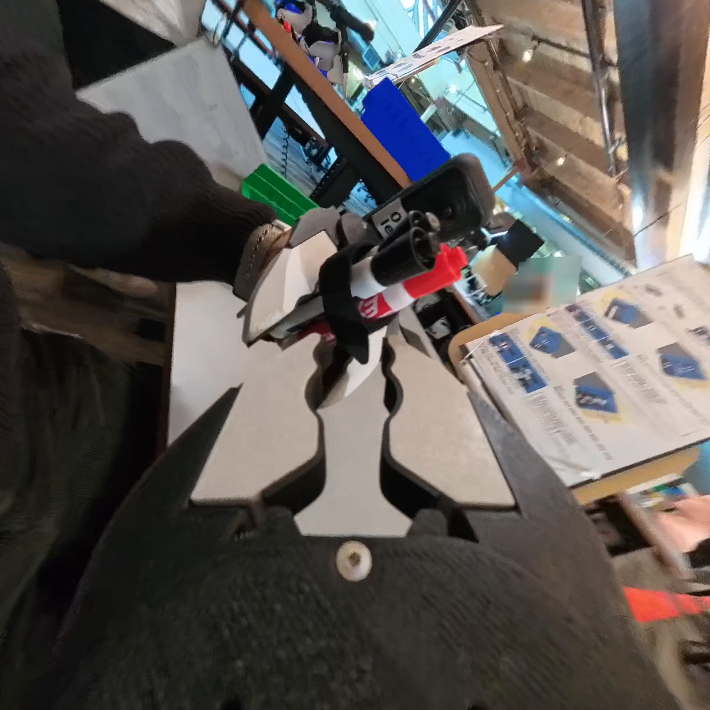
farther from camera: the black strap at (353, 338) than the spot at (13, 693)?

No.

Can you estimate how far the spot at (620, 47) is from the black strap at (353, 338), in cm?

It's about 339.6 cm.

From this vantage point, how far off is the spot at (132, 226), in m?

The camera is 0.234 m from the spot at (132, 226).

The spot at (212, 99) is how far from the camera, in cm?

Its depth is about 61.9 cm.

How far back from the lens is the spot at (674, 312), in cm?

Around 51.0 cm.

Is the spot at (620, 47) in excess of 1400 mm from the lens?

Yes.

